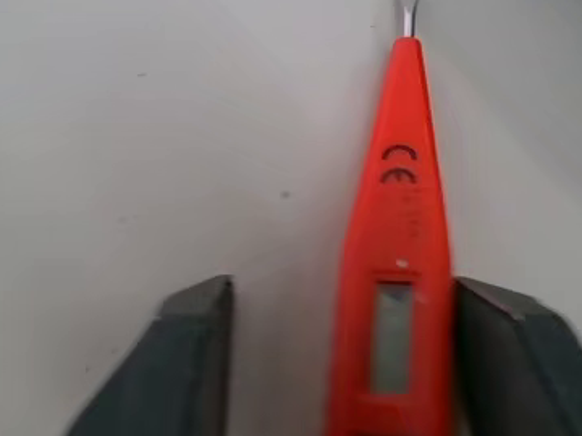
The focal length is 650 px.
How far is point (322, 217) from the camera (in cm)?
10.7
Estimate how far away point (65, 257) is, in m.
0.106
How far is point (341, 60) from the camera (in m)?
0.116
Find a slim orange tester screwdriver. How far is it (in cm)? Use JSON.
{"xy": [387, 430], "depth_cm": 8.7}
